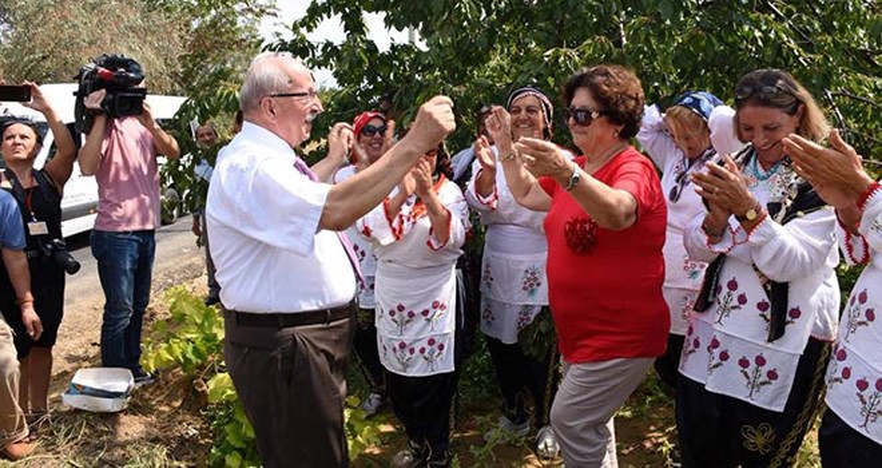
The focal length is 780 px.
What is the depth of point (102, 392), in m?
3.73
